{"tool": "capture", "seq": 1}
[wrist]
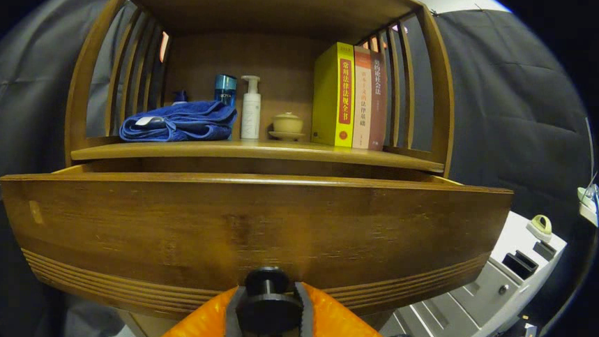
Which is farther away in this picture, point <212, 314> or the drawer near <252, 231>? The drawer near <252, 231>.
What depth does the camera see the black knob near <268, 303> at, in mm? About 96 mm.
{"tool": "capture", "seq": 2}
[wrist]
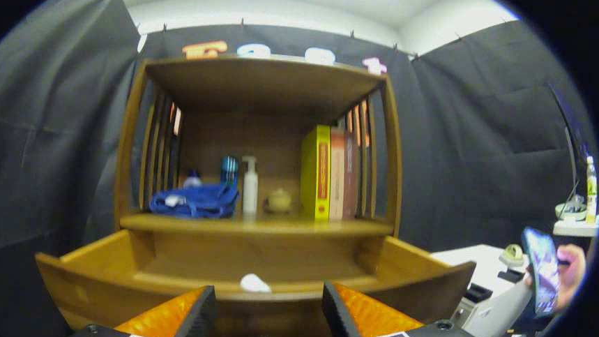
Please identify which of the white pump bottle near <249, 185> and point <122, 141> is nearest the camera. Point <122, 141> is nearer the lens.
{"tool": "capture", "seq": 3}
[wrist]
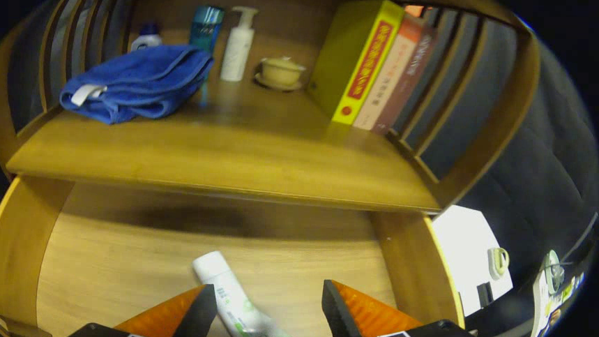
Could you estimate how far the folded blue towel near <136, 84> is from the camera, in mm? Approximately 192 mm.
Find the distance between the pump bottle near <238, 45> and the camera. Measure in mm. Roughly 354 mm from the viewpoint.
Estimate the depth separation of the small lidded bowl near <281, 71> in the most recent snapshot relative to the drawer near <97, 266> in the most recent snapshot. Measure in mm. Depth difference is 213 mm.
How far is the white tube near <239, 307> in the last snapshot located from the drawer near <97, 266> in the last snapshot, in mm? Straight line: 178 mm.
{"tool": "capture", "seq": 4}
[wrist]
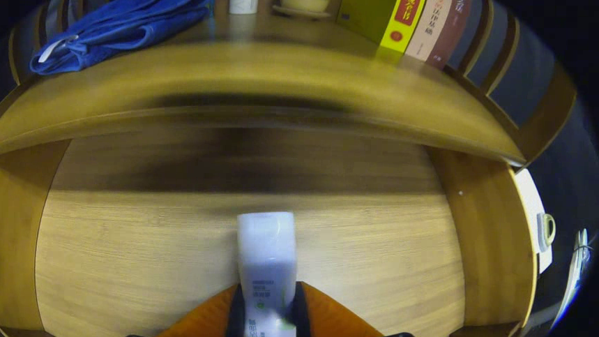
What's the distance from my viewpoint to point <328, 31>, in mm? The depth is 235 mm.
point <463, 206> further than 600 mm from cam no
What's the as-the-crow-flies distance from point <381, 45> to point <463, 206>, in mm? Close to 269 mm.
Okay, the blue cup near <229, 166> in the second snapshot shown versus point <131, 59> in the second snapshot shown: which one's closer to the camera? Looks like the blue cup near <229, 166> in the second snapshot shown.
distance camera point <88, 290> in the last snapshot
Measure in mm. The depth is 122 mm.
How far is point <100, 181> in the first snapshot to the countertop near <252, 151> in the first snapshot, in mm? Estimated: 160 mm.
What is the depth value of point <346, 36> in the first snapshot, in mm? Approximately 553 mm.
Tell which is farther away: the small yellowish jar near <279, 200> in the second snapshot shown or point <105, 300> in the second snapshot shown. The small yellowish jar near <279, 200> in the second snapshot shown, by depth.
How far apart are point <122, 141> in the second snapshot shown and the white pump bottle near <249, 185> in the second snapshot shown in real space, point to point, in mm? ~412 mm
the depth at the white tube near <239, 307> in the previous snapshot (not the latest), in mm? The camera is 170 mm from the white tube near <239, 307> in the previous snapshot (not the latest).
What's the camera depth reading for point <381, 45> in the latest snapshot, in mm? Point <381, 45> in the latest snapshot sits about 249 mm away.
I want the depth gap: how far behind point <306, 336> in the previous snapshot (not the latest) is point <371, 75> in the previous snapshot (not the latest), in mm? Point <371, 75> in the previous snapshot (not the latest) is farther by 129 mm.
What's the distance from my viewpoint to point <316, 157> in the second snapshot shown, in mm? 615 mm or so.
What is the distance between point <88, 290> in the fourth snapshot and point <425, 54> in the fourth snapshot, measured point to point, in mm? Just about 538 mm.
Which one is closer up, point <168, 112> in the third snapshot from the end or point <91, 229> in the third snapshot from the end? The nearer one is point <168, 112> in the third snapshot from the end.
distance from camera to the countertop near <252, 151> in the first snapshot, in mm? About 244 mm from the camera.
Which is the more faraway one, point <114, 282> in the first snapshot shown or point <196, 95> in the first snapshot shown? Point <196, 95> in the first snapshot shown is further.
